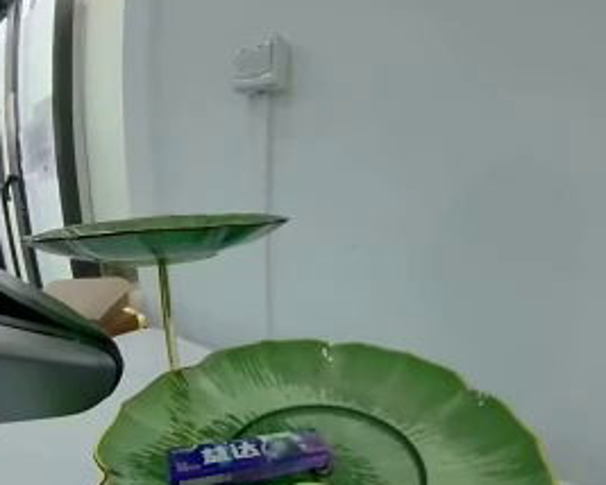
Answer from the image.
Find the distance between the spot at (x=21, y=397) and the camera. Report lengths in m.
0.082 m
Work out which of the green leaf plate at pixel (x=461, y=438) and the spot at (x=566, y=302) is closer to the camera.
The green leaf plate at pixel (x=461, y=438)
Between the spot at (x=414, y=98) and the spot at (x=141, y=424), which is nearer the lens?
The spot at (x=141, y=424)
